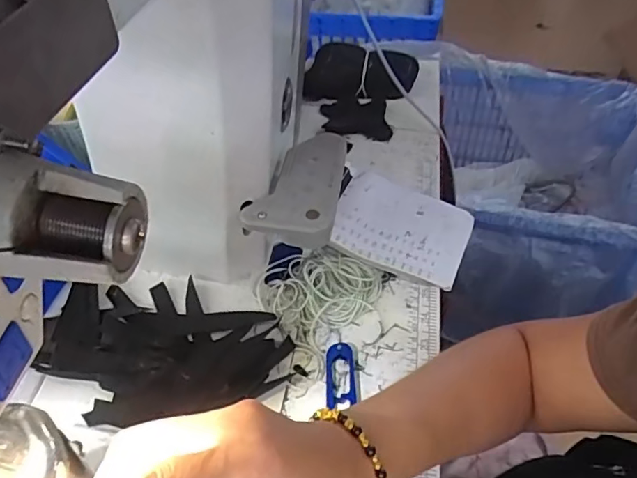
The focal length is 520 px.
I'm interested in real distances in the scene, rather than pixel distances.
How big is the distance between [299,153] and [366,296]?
0.439 ft

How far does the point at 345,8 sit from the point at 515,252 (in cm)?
168.8

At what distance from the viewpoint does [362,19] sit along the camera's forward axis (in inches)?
49.64

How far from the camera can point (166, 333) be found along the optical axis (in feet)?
1.339

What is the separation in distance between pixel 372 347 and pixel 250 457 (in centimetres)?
24.3

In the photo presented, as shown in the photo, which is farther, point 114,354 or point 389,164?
point 389,164

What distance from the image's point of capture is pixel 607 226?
70.8 centimetres

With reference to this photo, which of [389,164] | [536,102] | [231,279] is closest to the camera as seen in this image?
[231,279]

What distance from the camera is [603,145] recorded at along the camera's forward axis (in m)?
0.907

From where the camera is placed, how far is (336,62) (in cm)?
65.1

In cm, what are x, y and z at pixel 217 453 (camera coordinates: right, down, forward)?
(-3.6, 7.7, 18.4)

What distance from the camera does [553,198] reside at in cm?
97.5

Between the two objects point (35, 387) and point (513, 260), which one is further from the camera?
point (513, 260)

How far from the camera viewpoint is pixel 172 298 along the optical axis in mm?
438

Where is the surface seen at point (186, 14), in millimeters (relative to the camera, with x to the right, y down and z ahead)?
(-71, -121, 278)

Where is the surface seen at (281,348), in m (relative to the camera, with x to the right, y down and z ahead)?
(-0.030, 0.086, 0.409)

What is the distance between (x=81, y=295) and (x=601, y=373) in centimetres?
38.5

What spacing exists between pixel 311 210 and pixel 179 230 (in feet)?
0.365

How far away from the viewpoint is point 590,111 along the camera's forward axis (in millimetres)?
879

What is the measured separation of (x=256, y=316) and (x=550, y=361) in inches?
8.71

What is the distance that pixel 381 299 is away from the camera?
0.445 m

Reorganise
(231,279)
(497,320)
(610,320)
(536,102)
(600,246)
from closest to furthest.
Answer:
(610,320) → (231,279) → (600,246) → (497,320) → (536,102)

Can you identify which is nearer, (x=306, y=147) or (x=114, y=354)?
(x=114, y=354)
